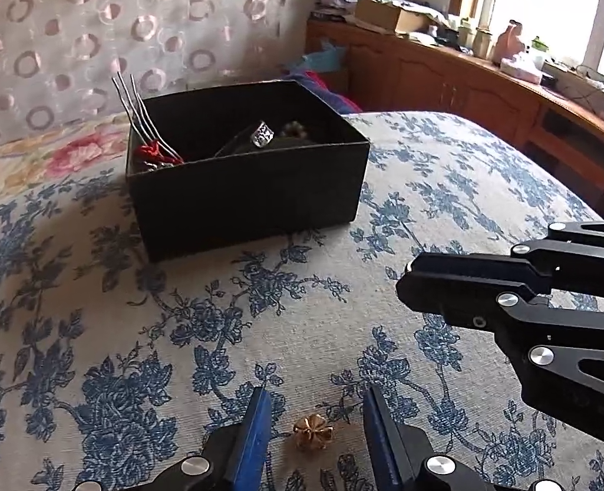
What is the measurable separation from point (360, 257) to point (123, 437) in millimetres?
151

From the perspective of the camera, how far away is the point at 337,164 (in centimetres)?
19.1

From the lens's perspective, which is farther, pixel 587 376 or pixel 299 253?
pixel 299 253

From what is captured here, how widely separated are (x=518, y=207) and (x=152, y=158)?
27.7cm

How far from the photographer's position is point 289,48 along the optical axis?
1.981 meters

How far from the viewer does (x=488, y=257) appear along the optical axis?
0.130 meters

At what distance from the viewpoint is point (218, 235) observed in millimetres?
195

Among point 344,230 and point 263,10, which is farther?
point 263,10

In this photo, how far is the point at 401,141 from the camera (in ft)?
1.088

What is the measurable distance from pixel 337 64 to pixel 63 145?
1.364m

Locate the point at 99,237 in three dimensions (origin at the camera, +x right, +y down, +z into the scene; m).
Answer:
(-0.128, -0.010, 0.206)

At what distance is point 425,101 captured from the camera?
1.455 m

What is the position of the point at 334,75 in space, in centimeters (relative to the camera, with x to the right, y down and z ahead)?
(16.1, -90.1, 175.8)

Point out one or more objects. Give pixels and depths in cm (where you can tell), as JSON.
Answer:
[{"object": "patterned curtain", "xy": [54, 24]}, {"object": "small gold flower ornament", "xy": [312, 432], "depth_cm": 12.1}, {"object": "open black box", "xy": [248, 201], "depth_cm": 18.7}, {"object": "blue-flowered bedspread", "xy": [54, 378], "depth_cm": 13.2}]

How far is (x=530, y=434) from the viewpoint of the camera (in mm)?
123

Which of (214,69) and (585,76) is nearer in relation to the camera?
(585,76)

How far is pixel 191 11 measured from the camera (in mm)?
1587

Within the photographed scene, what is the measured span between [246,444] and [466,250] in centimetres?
18.7
